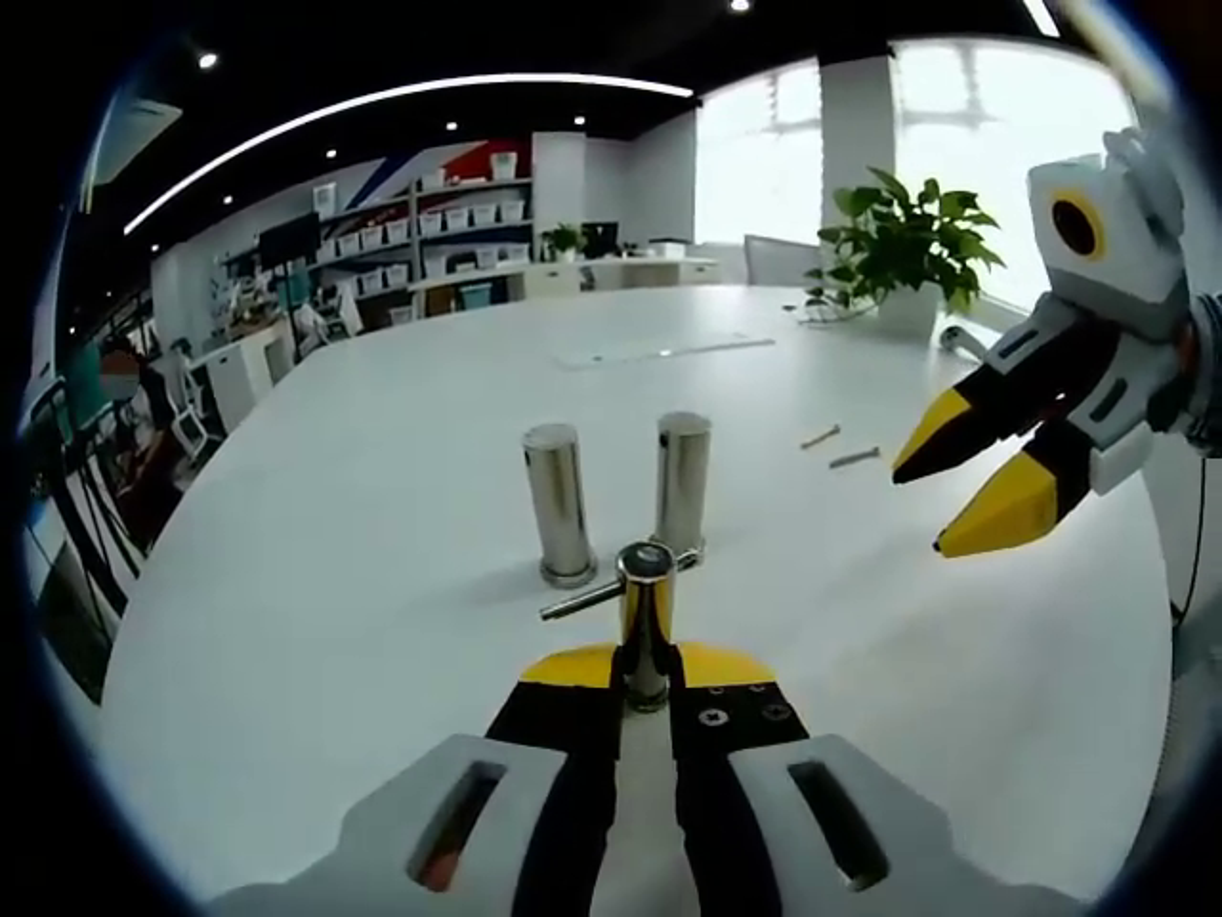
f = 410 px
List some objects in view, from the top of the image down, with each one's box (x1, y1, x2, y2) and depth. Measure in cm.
1. white storage bin: [491, 151, 517, 181], 376.7 cm
2. green potted plant: [808, 168, 1004, 338], 56.2 cm
3. white storage bin: [500, 201, 525, 224], 405.4 cm
4. white storage bin: [472, 203, 498, 227], 393.7 cm
5. white storage bin: [445, 206, 470, 231], 380.6 cm
6. white storage bin: [386, 218, 409, 245], 354.6 cm
7. green potted plant: [542, 224, 584, 262], 284.7 cm
8. office chair: [745, 235, 821, 288], 145.5 cm
9. white storage bin: [504, 245, 531, 264], 430.5 cm
10. silver metal cylinder: [653, 413, 712, 554], 14.1 cm
11. silver metal cylinder: [523, 424, 598, 588], 13.4 cm
12. silver metal cylinder: [617, 543, 676, 713], 8.9 cm

